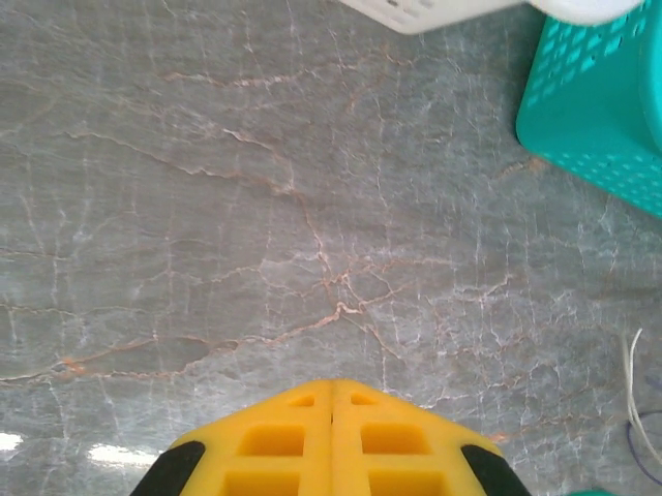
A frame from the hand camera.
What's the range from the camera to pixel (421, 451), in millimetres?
67 millimetres
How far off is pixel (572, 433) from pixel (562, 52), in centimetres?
22.8 centimetres
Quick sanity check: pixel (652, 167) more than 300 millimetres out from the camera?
No
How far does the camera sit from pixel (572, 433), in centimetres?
25.8 centimetres
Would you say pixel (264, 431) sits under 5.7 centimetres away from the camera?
No
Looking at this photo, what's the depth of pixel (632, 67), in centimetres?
14.8 centimetres
